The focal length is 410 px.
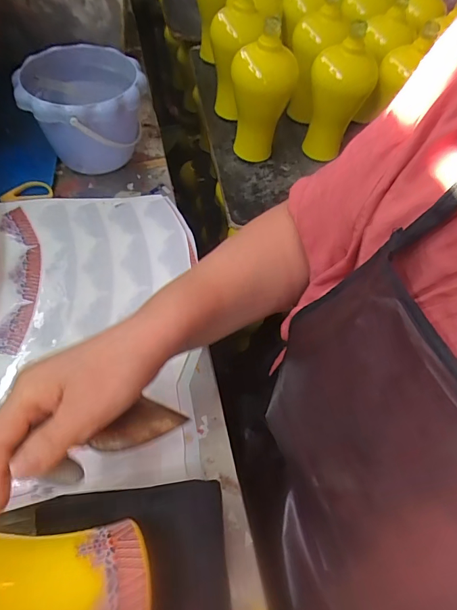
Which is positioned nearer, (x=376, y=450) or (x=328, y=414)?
(x=376, y=450)

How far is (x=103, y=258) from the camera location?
0.490 meters

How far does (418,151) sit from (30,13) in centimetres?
65.8

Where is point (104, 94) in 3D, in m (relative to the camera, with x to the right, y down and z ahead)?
(-0.177, -0.300, 0.581)

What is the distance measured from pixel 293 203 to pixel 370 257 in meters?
0.141

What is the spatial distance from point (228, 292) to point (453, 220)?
0.170 m

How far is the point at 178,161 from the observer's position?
3.799 ft

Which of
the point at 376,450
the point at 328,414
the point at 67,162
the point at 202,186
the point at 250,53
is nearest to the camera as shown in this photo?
the point at 376,450

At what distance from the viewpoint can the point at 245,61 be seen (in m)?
0.644

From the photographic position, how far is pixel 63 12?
2.034 ft

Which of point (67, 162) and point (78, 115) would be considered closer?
point (78, 115)

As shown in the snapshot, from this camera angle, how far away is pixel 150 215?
53.9 cm

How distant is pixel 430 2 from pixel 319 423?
0.963m

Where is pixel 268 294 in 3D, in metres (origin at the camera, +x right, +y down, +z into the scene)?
(0.036, -0.009, 0.365)

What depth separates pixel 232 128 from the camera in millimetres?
787

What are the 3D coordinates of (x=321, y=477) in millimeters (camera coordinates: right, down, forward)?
(57, 106, 250)

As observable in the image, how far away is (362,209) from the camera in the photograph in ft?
0.862

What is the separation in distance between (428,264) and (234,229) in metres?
0.448

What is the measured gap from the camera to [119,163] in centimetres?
57.1

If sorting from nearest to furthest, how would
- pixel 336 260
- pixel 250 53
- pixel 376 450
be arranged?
pixel 376 450, pixel 336 260, pixel 250 53

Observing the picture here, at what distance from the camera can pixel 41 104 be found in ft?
1.492

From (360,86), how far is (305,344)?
1.822 feet

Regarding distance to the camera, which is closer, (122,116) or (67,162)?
(122,116)
